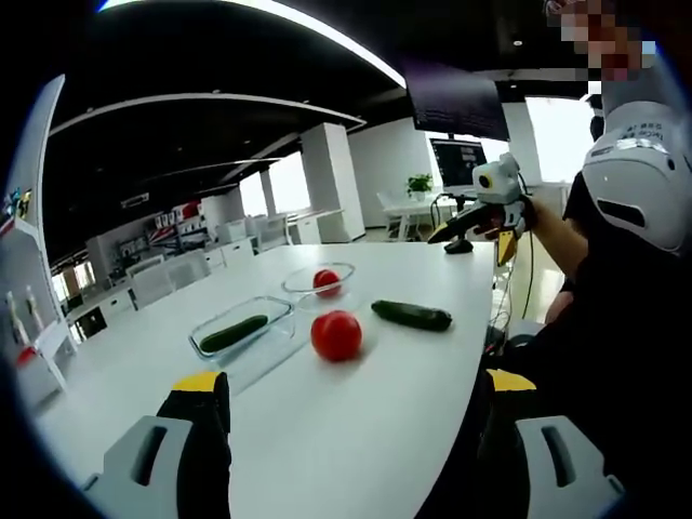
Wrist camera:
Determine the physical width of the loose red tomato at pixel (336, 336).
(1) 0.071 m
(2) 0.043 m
1
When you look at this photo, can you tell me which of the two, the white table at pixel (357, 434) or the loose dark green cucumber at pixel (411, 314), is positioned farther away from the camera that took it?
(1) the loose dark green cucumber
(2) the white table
1
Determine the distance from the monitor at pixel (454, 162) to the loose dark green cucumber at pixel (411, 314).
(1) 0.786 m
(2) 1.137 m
1
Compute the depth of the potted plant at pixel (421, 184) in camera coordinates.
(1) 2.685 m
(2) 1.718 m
1
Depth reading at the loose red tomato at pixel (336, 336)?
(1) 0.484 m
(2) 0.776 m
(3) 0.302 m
3
